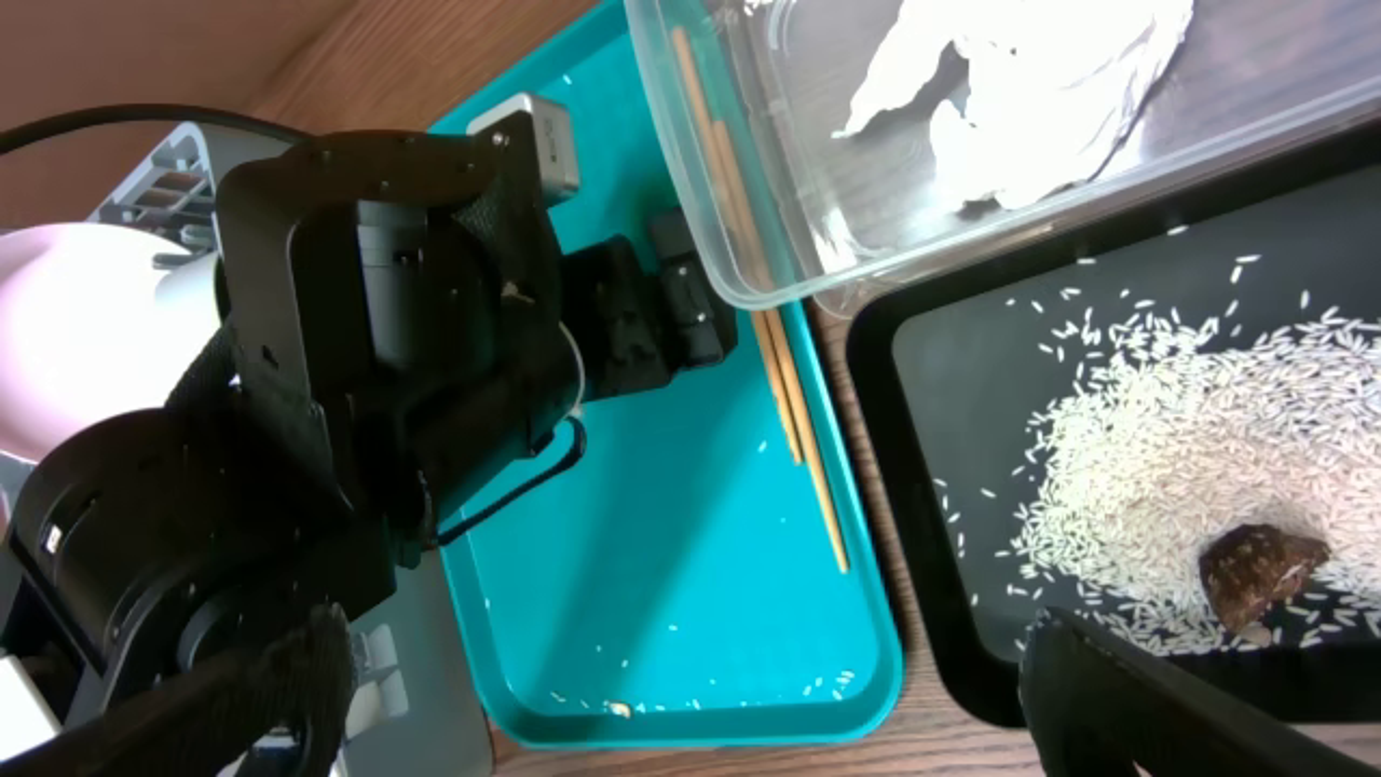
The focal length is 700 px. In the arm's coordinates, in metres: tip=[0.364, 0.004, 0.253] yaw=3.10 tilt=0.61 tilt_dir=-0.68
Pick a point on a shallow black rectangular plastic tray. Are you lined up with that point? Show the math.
Shallow black rectangular plastic tray: at (952, 370)
Spot straight below the gripper: (964, 421)
Gap right in the picture ≈ -0.006 m
Gap up in the picture ≈ 0.023 m
Picture right, in the arm's axes = (cos(yaw), sin(yaw)) = (cos(3.10), sin(3.10)) = (-0.999, 0.042)
Picture up, in the arm's axes = (-sin(yaw), cos(yaw)) = (-0.042, -0.999)
Move = gap right × picture right + gap up × picture up = -0.006 × (-0.999, 0.042) + 0.023 × (-0.042, -0.999) = (0.005, -0.023) m
New position = tip + move = (0.364, 0.004) + (0.005, -0.023) = (0.369, -0.019) m
Length of the move = √(0.005² + (-0.023)²) = 0.024 m
Lined up (within 0.02 m)? 0.024 ≥ 0.02, so no
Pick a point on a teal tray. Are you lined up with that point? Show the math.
Teal tray: at (654, 594)
Spot straight below the gripper: (964, 421)
Gap right in the picture ≈ -0.168 m
Gap up in the picture ≈ -0.115 m
Picture right, in the arm's axes = (cos(yaw), sin(yaw)) = (cos(3.10), sin(3.10)) = (-0.999, 0.042)
Picture up, in the arm's axes = (-sin(yaw), cos(yaw)) = (-0.042, -0.999)
Move = gap right × picture right + gap up × picture up = -0.168 × (-0.999, 0.042) + (-0.115) × (-0.042, -0.999) = (0.173, 0.108) m
New position = tip + move = (0.364, 0.004) + (0.173, 0.108) = (0.537, 0.112) m
Length of the move = √(0.173² + 0.108²) = 0.204 m
Lined up (within 0.02 m)? 0.204 ≥ 0.02, so no
